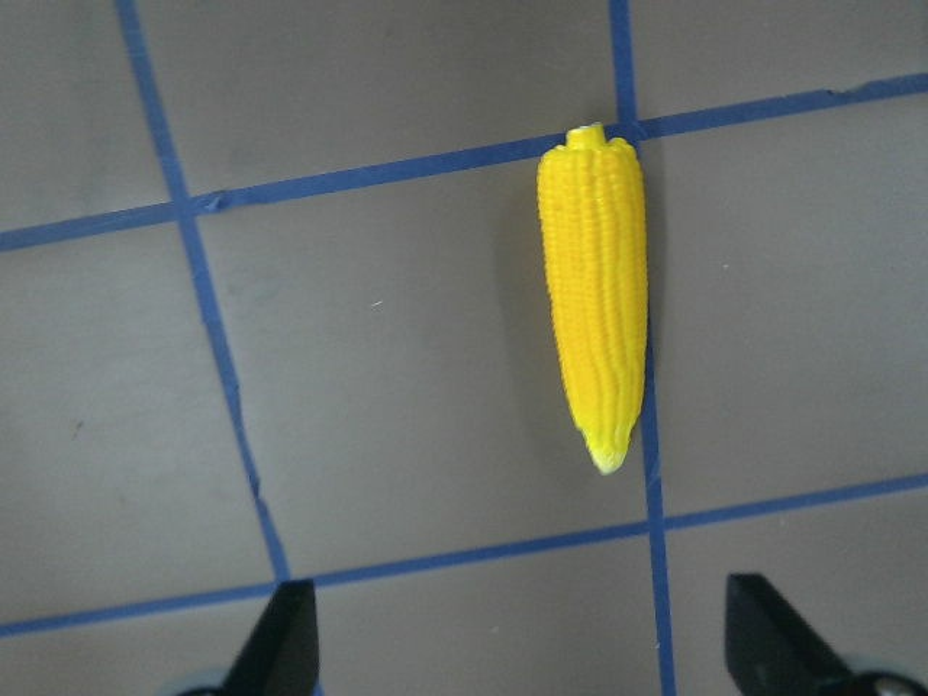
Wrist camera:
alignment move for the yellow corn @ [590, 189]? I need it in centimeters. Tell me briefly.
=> Approximately 4.4 cm to the right and 11.6 cm up.
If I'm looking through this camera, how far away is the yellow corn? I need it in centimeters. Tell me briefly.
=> Looks like 31.3 cm.
